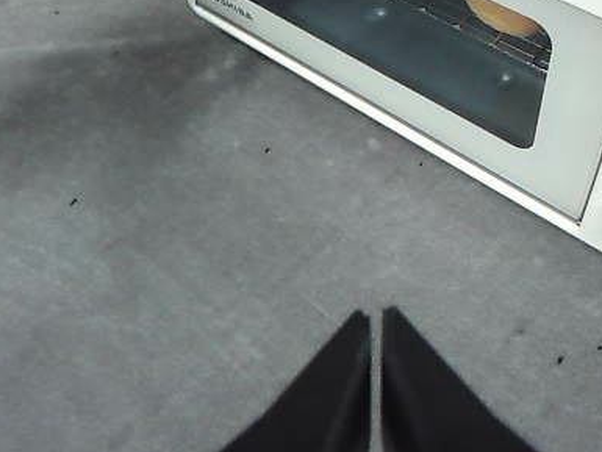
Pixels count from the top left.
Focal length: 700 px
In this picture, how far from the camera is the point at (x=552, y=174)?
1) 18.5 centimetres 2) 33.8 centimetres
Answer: 2
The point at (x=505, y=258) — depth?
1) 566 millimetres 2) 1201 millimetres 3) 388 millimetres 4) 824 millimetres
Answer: 3
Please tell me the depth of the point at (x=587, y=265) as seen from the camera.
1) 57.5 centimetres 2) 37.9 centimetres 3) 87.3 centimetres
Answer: 2
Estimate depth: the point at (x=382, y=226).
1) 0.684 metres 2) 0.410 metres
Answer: 2
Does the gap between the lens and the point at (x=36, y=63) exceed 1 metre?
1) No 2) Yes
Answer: 1
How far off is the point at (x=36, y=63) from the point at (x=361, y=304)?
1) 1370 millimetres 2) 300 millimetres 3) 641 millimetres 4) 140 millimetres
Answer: 2
